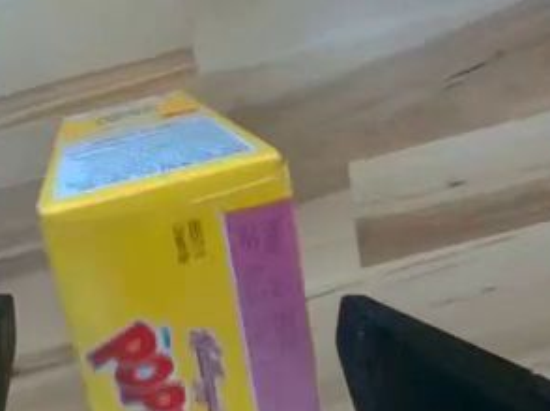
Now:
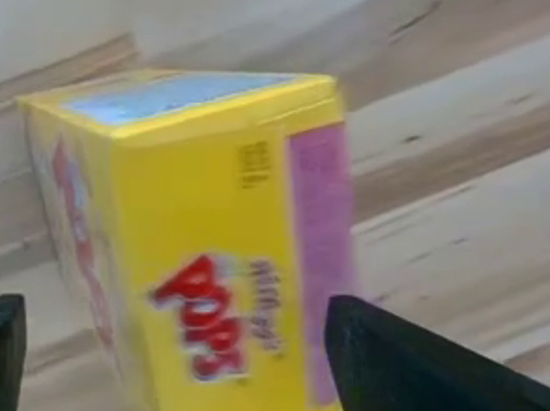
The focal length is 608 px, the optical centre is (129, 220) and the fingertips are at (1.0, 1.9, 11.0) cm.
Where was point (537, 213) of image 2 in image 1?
out of view
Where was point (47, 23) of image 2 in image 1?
[110, 27]
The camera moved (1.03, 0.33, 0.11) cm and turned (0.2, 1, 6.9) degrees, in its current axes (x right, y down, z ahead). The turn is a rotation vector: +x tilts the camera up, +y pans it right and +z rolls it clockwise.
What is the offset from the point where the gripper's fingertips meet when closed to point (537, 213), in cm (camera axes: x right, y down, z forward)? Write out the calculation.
In image 1: out of view, so can't triangulate
Depth by eye ≈ 25.0 cm
Right of the camera ≈ 17.0 cm
Down from the camera ≈ -0.3 cm
From the fingertips = (right, down, depth) - fingertips = (17.0, -0.3, 25.0) - (1.0, 1.9, 11.0) = (16.0, -2.2, 14.0) cm
Between the fingers? no
